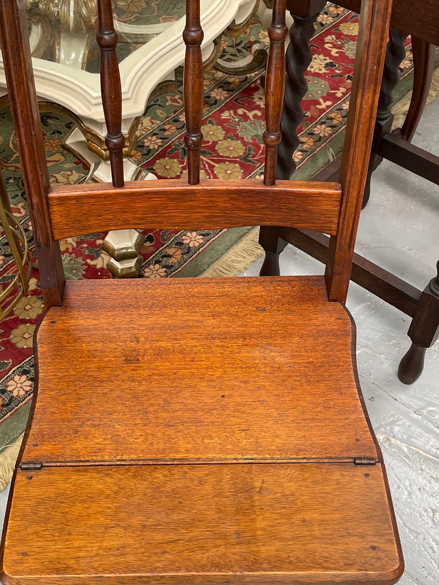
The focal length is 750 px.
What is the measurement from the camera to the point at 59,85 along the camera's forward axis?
154 centimetres

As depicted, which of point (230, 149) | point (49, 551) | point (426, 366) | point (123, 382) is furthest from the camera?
point (230, 149)

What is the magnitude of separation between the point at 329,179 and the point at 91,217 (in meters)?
0.95

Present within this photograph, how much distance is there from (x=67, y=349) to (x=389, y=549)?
493mm

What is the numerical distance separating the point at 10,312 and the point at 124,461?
78 centimetres

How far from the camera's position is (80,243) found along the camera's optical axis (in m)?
1.87

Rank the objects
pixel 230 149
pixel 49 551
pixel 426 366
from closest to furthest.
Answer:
pixel 49 551, pixel 426 366, pixel 230 149

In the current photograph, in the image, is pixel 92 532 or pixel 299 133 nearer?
pixel 92 532

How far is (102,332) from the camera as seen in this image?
108cm

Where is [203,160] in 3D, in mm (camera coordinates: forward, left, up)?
(2028, 44, 358)

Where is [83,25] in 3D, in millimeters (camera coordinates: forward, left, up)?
(1839, 339, 665)

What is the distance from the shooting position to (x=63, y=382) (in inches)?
40.2

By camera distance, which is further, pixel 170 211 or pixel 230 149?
pixel 230 149

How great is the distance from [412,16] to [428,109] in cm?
105

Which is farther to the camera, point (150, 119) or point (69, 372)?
point (150, 119)

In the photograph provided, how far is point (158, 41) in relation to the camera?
1.65 metres

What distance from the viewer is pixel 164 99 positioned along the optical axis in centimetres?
223

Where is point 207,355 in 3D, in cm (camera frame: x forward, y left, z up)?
(106, 2, -9)

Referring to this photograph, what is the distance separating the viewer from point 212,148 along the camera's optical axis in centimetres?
207

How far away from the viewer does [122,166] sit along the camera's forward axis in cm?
103

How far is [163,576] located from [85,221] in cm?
48

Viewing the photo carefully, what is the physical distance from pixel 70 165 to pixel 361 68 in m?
1.27

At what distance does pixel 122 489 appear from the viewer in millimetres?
922
